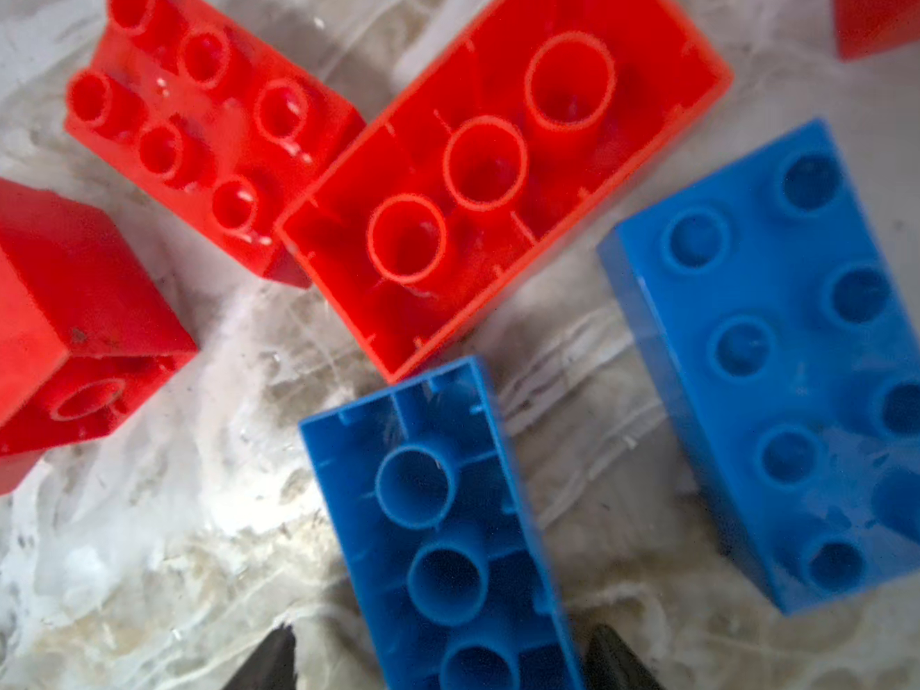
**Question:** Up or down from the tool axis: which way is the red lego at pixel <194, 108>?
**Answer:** up

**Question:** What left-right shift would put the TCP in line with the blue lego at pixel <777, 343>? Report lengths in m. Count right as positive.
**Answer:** 0.053

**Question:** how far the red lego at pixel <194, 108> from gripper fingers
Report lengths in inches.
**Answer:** 4.2

